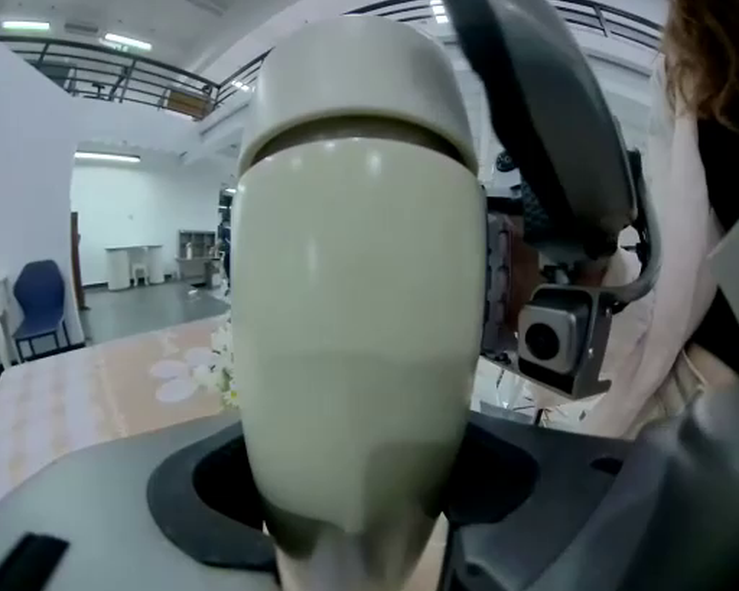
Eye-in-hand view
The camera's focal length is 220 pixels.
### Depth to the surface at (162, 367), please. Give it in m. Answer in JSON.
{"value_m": 0.283}

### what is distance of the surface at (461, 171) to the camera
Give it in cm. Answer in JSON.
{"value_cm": 11.8}

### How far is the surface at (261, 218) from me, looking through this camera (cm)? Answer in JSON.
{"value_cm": 10.2}

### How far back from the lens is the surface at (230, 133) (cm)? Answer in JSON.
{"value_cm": 215.0}

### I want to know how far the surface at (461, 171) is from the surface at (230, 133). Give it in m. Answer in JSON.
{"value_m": 3.456}

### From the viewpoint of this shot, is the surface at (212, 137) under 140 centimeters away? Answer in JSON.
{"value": false}

